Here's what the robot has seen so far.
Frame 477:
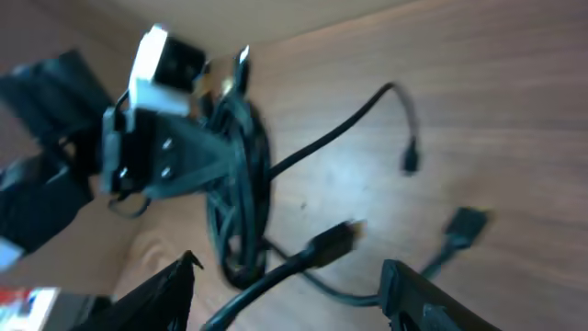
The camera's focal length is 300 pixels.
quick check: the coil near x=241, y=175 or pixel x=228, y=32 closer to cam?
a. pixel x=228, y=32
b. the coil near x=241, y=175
b
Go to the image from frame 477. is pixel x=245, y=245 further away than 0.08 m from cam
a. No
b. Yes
b
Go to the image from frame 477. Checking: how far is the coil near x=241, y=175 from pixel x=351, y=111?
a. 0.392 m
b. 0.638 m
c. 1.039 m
a
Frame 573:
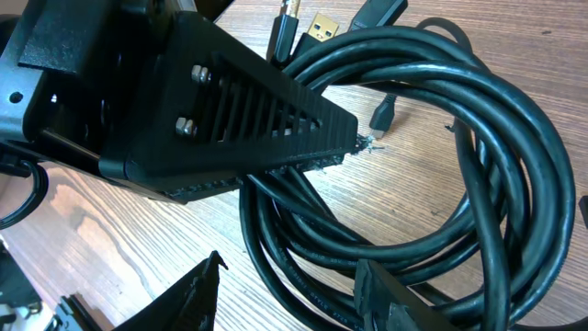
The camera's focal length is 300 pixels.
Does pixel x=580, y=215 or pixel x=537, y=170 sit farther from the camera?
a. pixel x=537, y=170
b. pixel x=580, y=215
b
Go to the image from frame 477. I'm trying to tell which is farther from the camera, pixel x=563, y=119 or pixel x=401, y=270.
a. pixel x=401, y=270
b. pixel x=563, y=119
b
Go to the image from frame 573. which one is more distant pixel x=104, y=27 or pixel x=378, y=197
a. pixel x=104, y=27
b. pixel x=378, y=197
b
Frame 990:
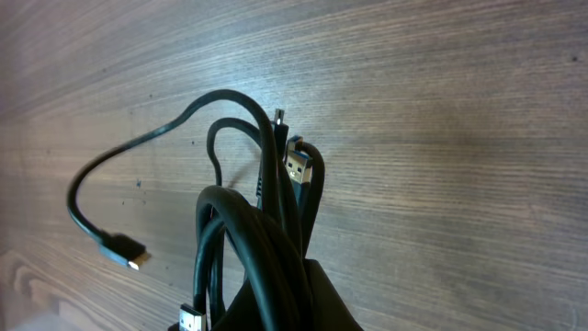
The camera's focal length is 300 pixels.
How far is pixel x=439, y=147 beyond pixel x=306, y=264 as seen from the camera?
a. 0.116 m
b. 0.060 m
a
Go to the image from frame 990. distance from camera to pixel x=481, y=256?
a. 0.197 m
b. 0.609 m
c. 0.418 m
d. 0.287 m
a
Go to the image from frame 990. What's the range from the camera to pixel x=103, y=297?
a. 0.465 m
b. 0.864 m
a
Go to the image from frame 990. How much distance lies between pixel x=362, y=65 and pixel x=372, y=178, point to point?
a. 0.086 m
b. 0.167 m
a
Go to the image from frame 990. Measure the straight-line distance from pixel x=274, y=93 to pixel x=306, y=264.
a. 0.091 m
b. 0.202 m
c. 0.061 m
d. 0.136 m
b
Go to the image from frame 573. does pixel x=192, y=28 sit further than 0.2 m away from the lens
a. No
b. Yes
a
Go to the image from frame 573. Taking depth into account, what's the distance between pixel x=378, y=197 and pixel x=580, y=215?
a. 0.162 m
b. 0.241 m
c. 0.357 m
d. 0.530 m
a
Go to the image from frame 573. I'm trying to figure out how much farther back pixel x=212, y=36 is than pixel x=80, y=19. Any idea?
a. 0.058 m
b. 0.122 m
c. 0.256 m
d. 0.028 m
d
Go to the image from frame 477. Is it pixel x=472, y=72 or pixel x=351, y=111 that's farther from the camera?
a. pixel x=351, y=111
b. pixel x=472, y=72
a
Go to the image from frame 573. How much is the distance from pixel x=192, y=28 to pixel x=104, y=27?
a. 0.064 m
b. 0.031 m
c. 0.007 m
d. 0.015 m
b
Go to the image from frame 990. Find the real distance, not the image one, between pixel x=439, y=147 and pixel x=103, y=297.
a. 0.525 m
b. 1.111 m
a
